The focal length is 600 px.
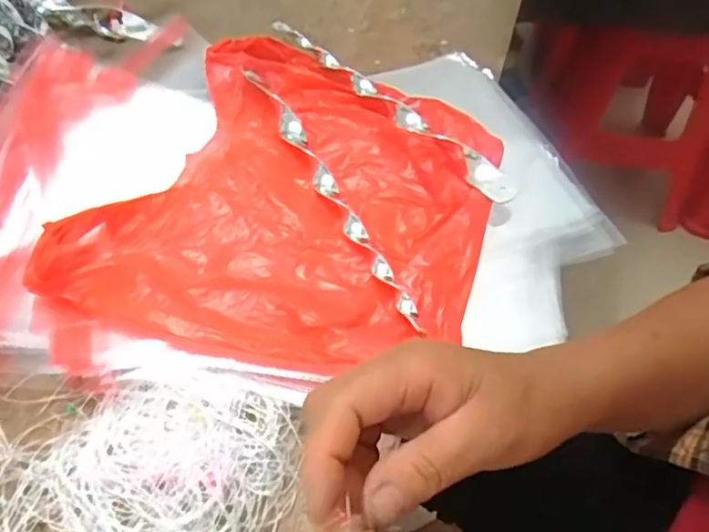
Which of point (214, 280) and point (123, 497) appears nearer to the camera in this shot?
point (123, 497)

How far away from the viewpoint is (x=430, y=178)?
1.467 feet

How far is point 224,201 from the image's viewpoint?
451mm

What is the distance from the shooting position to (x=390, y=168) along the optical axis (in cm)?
47.2

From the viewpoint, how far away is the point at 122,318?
1.258ft

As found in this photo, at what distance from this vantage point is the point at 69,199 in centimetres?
45.8

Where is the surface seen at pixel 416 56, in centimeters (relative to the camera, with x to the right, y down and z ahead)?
(6.1, -20.3, 58.5)

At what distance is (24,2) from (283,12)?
24.3cm

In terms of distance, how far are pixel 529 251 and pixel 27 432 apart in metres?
0.353

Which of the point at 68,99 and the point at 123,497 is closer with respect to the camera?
the point at 123,497

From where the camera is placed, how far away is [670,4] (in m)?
1.037

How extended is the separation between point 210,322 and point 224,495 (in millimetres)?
104

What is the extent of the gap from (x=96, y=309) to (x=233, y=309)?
87mm

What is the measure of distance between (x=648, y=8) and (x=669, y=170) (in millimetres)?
396

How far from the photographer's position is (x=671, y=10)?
3.448ft

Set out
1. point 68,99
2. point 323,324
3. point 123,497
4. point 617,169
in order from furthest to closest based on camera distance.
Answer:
point 617,169
point 68,99
point 323,324
point 123,497

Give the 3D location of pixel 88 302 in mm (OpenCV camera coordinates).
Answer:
(-171, 24, 388)

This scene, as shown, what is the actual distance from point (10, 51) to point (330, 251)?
35.4 centimetres

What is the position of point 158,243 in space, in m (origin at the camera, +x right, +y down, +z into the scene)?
(-0.138, -0.016, 0.423)

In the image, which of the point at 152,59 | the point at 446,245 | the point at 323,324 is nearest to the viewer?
the point at 323,324

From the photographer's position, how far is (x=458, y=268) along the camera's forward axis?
0.416 metres

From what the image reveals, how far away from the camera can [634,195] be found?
1377 mm

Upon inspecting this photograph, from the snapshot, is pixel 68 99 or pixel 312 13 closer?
pixel 68 99
